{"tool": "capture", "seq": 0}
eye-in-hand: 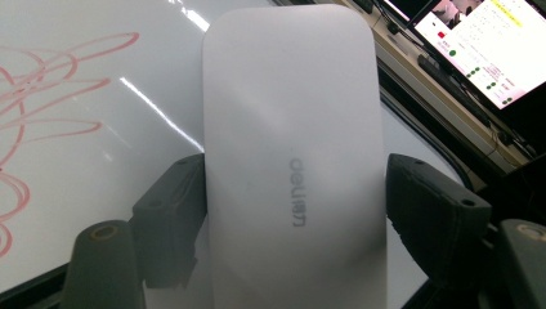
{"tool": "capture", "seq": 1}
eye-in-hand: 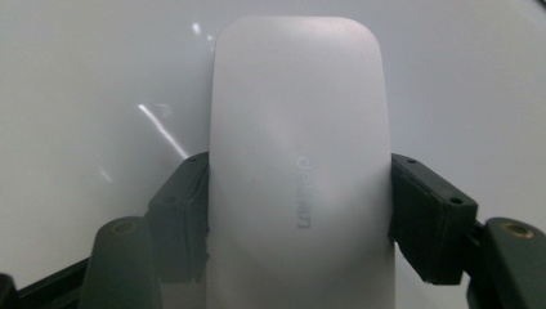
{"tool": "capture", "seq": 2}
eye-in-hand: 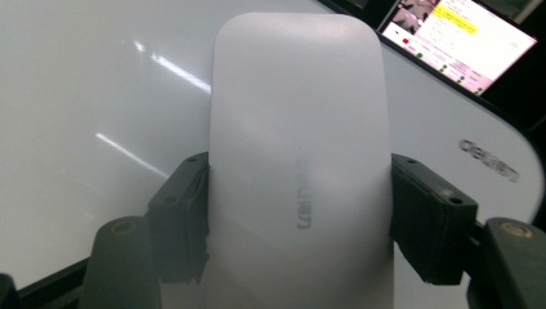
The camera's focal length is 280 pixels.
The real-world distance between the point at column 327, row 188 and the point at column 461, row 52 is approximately 70.0 inches.
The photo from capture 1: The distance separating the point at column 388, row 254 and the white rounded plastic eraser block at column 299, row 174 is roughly 1.5 inches.
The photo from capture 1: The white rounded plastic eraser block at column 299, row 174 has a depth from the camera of 3.4 inches.
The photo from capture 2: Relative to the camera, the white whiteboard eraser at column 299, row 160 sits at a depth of 3.4 inches.
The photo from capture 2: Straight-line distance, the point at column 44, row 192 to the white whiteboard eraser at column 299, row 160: 4.2 inches.
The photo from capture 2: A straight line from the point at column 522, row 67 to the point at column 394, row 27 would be 26.3 inches long.
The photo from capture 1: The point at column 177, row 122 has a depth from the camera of 4.9 inches.
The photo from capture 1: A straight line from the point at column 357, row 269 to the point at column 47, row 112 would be 5.5 inches long.
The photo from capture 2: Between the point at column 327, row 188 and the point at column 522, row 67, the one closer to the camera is the point at column 327, row 188.
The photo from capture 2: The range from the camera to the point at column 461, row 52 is 57.7 inches.
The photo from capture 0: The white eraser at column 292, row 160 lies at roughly 3.4 inches from the camera.
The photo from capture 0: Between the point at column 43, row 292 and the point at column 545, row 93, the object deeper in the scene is the point at column 545, row 93.
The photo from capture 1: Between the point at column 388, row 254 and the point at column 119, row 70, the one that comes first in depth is the point at column 388, row 254.
